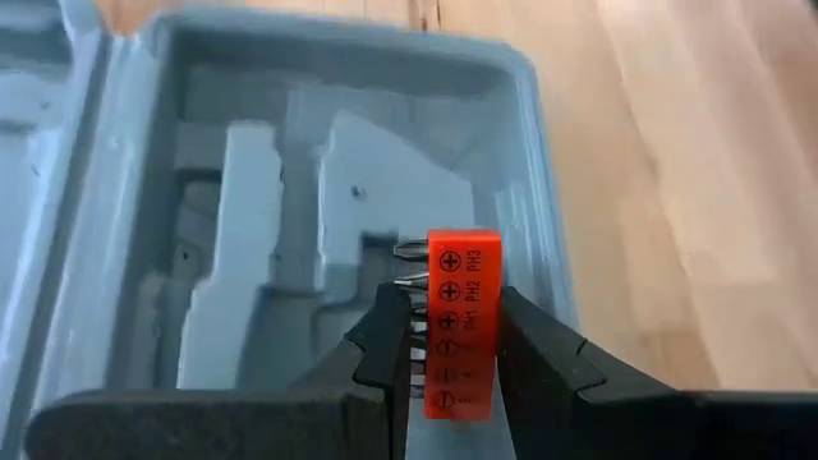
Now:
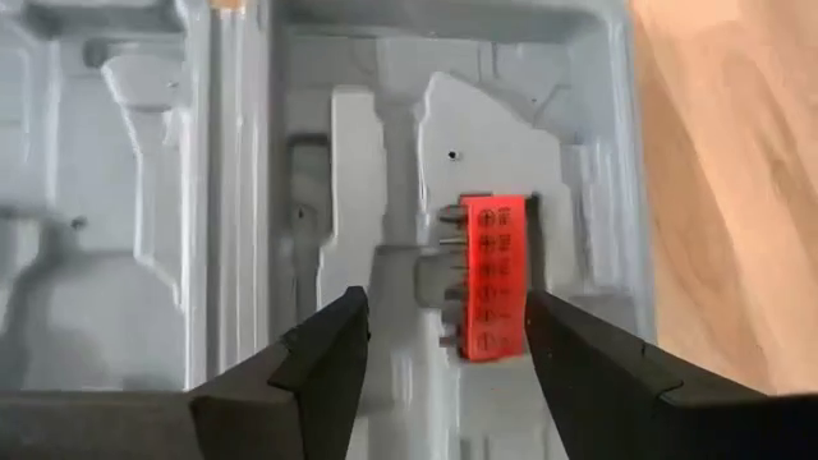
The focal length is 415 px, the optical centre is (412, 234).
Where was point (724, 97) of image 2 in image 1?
[767, 358]
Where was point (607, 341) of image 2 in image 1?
on the gripper
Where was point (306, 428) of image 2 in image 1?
on the gripper
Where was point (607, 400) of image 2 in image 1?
on the gripper
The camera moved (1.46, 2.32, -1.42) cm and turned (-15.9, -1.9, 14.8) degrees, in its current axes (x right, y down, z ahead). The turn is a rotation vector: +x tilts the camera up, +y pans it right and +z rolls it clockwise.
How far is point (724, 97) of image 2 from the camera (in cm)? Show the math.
Match in image 1: (767, 358)
Lens distortion: small
Without the rotation = (767, 358) rotated by (15.9, 1.9, -14.8) degrees = (792, 146)
Parallax in x = 792 − 724 = 68 px
Pixels from centre = 792 − 412 = 380 px
Depth = (focal length × move right − pixels from centre × move ahead) / parallax = (415 × 1.46 − 380 × (-1.42)) / 68 = (605.9 − (-539.6)) / 68 = 1145.5 / 68 = 16.8 cm
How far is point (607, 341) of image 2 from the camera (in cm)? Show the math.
Match in image 1: it moves with the camera, so can't triangulate
Depth by eye ≈ 7.5 cm
